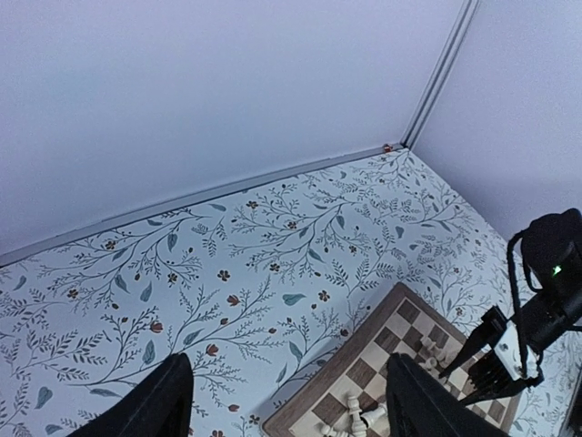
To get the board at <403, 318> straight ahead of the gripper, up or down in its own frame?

Down.

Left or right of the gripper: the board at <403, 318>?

Right.

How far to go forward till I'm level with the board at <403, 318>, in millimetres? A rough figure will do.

~233 mm.

